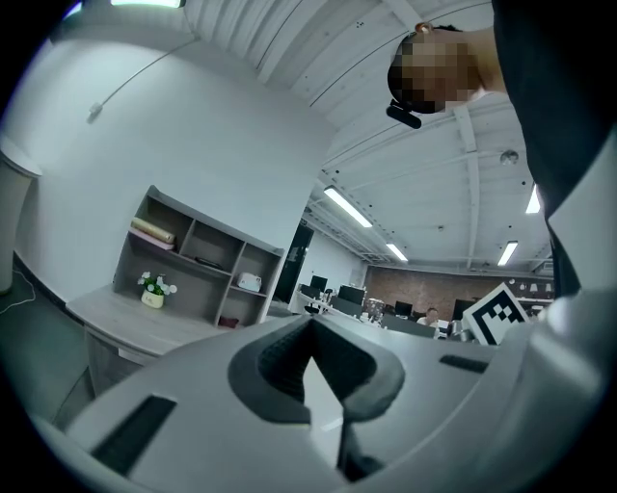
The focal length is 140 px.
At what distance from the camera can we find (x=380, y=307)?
8.704ft

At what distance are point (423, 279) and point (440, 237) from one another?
243.6cm

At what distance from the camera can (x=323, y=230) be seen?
15.104ft

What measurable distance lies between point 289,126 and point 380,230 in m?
3.32

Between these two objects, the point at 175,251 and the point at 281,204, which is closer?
the point at 175,251

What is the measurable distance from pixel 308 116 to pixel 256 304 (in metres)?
1.84

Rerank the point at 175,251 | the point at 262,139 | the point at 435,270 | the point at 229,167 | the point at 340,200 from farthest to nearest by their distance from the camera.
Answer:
the point at 435,270
the point at 340,200
the point at 262,139
the point at 229,167
the point at 175,251

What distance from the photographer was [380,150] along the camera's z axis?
5.120 ft

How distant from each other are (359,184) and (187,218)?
2.46 meters

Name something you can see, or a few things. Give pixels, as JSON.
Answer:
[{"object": "desk", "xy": [126, 314]}]

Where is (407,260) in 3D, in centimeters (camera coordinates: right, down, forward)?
(330.5, 45.3, 433.9)

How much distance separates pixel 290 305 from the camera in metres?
4.35

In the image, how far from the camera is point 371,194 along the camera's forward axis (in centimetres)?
248.2

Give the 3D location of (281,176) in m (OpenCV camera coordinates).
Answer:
(-0.216, -0.564, 1.081)

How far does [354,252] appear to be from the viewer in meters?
5.43

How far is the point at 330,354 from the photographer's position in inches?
3.30

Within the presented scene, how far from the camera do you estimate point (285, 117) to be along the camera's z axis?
1.06 meters

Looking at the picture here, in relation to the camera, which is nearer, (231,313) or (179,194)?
(179,194)
